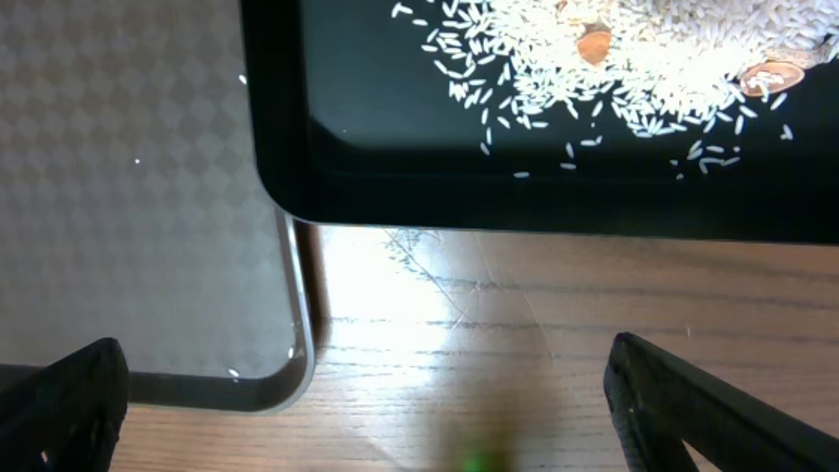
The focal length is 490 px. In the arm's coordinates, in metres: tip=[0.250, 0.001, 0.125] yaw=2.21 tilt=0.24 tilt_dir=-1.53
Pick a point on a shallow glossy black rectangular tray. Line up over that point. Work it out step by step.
Shallow glossy black rectangular tray: at (376, 159)
Going straight down, the gripper lands at: (414, 202)
Error right in the image ≈ -0.019 m
Error up in the image ≈ 0.014 m
Image right, in the arm's axes = (cos(yaw), sin(yaw)) = (cos(2.21), sin(2.21)) = (-0.597, 0.803)
Image up, in the arm's axes = (-sin(yaw), cos(yaw)) = (-0.803, -0.597)
Move = error right × image right + error up × image up = -0.019 × (-0.597, 0.803) + 0.014 × (-0.803, -0.597) = (0.000, -0.024) m
Goal = tip + move = (0.250, 0.001) + (0.000, -0.024) = (0.250, -0.023) m
Length of the move = √(0.000² + (-0.024)²) = 0.024 m
Lined up before moving (within 0.02 m)? 0.024 ≥ 0.02, so no
